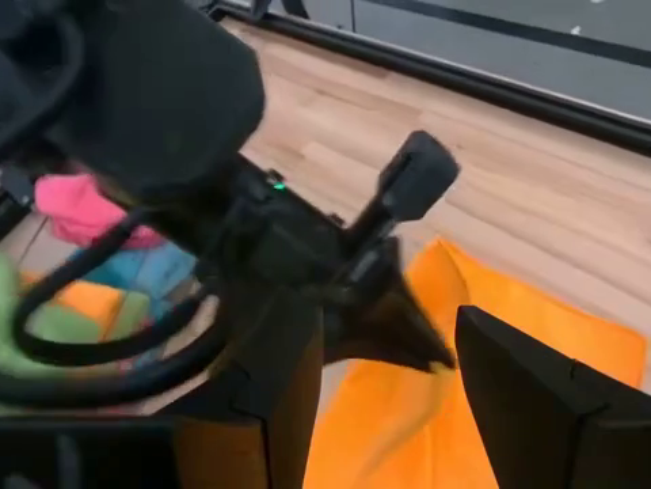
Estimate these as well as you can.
How much more remote from the camera is the point at 338,185 than the point at 620,241?
roughly 13.4 cm

Under 30 cm from the camera, the point at 395,215? (yes/no)
yes

Which one is more distant from the lens: the point at 388,332 or the point at 187,56?
the point at 388,332

I'd like to know the distance between the point at 376,280 and the point at 620,241.
roughly 28.3 cm

Find the distance between the point at 286,260 and the camera.
roughly 17.7 cm

How far is the point at 338,185 from the point at 187,56?
roughly 36.3 cm

What's the z-distance of the point at 376,280 from the camera?
roughly 20.9 cm

how far between the point at 395,215 and the point at 286,260
roughly 5.3 cm

